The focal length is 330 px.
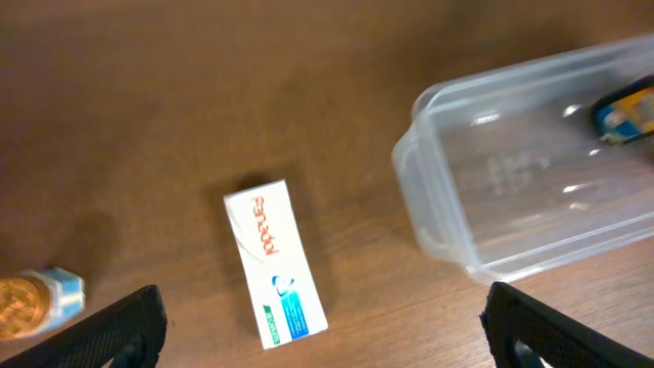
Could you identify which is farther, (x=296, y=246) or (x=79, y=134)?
(x=79, y=134)

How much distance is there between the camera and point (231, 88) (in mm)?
306

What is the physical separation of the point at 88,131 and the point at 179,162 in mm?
82

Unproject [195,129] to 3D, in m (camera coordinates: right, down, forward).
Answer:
(-0.118, -0.050, 0.296)

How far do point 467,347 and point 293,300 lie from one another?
0.163 meters

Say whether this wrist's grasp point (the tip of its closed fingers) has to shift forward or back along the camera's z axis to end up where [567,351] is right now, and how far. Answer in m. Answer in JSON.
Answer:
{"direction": "back", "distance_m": 0.031}

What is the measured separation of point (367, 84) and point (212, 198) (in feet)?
0.590

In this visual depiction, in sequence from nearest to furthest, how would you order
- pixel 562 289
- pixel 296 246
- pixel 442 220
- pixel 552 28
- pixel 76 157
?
pixel 442 220, pixel 296 246, pixel 76 157, pixel 562 289, pixel 552 28

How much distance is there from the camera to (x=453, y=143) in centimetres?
32.0

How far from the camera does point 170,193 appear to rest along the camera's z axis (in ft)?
0.932

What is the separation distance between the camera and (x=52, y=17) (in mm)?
299

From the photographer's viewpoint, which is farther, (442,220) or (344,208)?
(344,208)

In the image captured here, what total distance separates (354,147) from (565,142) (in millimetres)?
219

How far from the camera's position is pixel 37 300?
0.705ft

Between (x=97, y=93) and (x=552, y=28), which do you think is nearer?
(x=97, y=93)

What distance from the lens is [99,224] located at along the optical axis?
27.4 cm

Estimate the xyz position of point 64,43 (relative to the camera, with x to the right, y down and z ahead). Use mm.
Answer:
(-237, -128, 296)

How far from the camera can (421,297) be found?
0.961 ft

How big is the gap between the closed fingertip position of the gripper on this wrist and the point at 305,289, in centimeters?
16.7

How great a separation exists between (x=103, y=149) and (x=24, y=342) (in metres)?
0.160

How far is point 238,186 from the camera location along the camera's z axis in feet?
0.956

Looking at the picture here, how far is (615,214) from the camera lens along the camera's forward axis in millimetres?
327

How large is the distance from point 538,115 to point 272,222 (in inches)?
11.28

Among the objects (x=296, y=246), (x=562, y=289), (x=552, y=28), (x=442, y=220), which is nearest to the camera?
(x=442, y=220)

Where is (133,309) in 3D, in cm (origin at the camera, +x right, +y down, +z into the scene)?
(-4.8, 3.1, 8.1)

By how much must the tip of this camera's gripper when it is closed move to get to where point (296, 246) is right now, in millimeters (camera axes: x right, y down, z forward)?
(-23, 14, 164)

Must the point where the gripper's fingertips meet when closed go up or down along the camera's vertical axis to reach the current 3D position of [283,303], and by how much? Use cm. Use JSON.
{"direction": "down", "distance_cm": 5.6}
